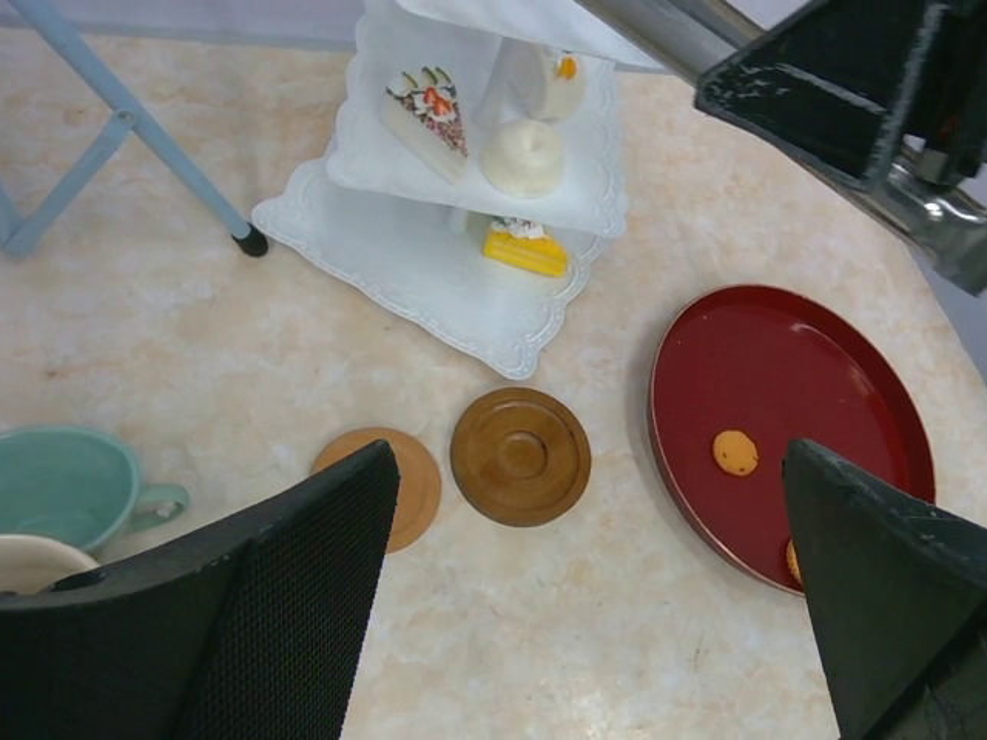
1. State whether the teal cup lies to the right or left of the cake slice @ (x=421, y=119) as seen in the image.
left
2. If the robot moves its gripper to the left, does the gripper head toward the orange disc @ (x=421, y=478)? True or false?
true
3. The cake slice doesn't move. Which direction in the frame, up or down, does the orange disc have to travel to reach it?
up
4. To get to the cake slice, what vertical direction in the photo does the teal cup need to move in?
up
